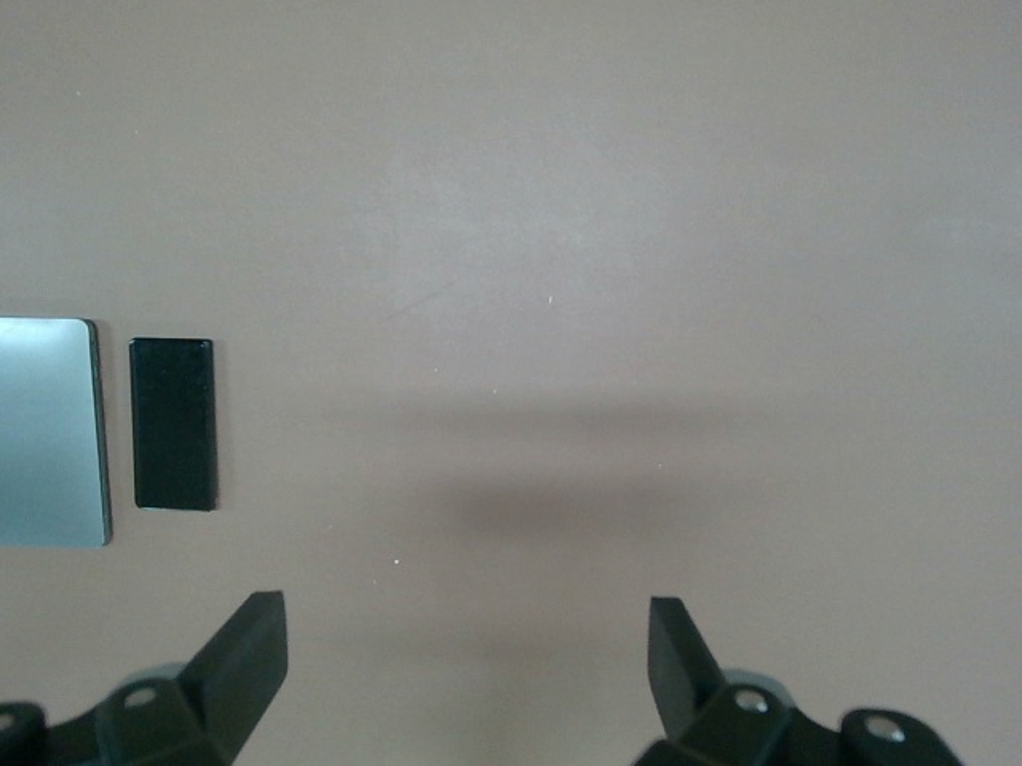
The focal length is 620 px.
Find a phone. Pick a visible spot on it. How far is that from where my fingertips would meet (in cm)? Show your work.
Where the fingertips would meet: at (474, 610), depth: about 16.4 cm
Phone: at (171, 367), depth: about 54.8 cm
Forward = object depth - fingertip depth = 54.8 - 16.4 = 38.4 cm
Right of the fingertips: about -29.5 cm
Down from the fingertips: about -7.6 cm
Distance = sqrt(forward^2 + right^2 + down^2) = sqrt(38.4^2 + (-29.5)^2 + (-7.6)^2) = 49.0 cm
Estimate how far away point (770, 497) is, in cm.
55.5
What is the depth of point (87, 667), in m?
0.592
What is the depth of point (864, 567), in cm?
56.0
